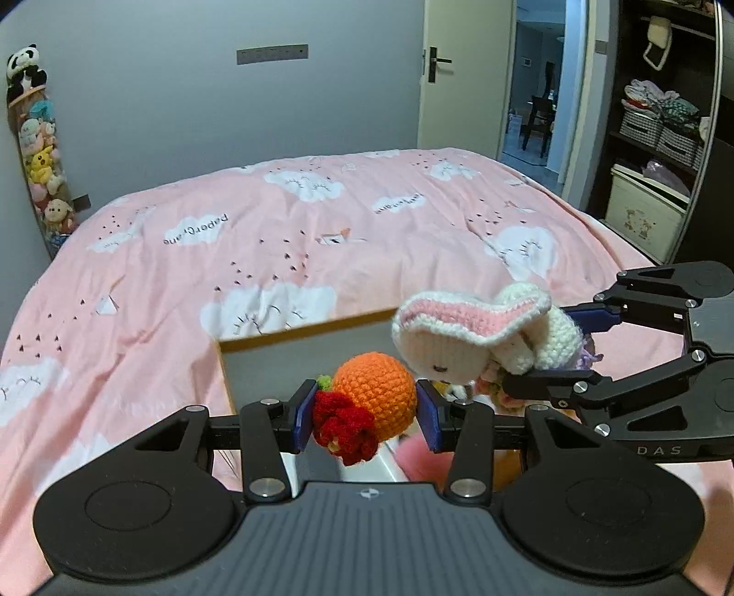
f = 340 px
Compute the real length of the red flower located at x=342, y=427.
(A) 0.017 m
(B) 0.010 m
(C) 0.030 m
(C) 0.030 m
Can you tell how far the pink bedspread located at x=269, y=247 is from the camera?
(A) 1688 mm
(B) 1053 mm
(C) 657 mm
(C) 657 mm
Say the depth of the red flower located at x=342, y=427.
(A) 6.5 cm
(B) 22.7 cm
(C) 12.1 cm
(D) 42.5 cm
(C) 12.1 cm
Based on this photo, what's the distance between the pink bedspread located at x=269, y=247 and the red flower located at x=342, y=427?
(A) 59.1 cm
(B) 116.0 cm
(A) 59.1 cm
